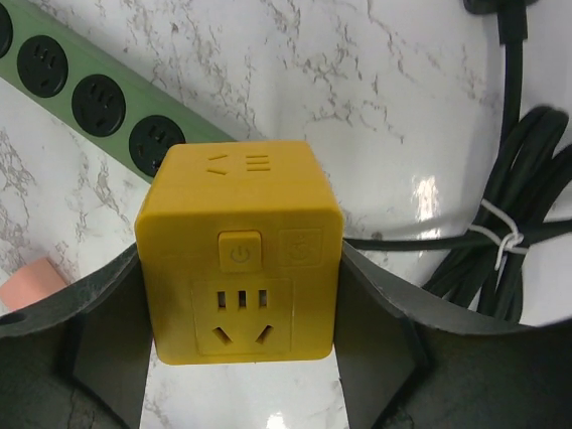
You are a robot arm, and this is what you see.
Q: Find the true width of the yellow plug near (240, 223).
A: 0.058 metres
